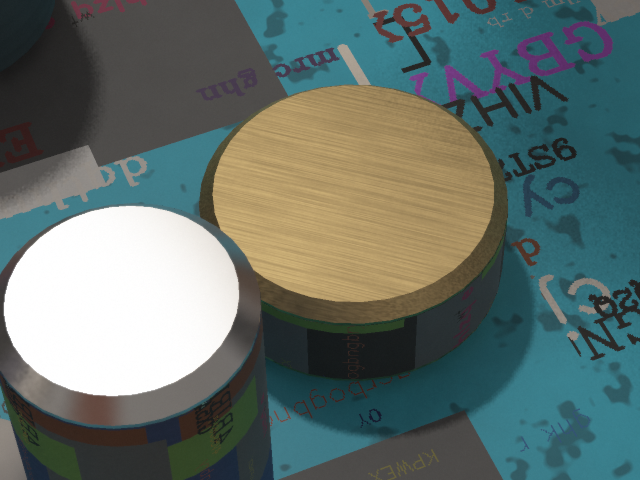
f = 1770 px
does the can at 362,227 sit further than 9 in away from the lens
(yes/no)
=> Yes.
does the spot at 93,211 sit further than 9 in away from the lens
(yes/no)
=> Yes.
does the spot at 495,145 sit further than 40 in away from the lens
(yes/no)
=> No.
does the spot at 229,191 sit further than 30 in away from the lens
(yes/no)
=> No.
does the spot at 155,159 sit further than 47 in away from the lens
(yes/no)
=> No.
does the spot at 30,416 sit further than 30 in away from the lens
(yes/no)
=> No.
